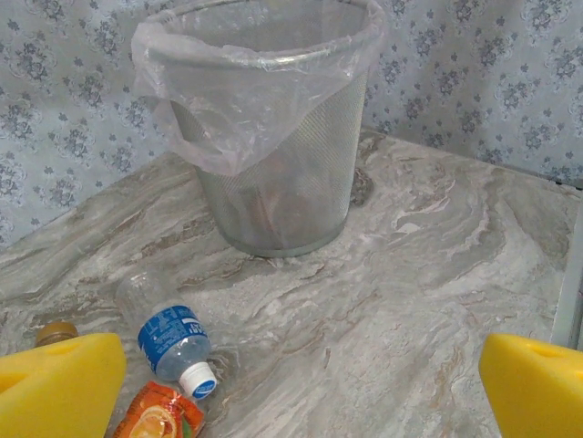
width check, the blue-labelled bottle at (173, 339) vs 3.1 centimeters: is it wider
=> Yes.
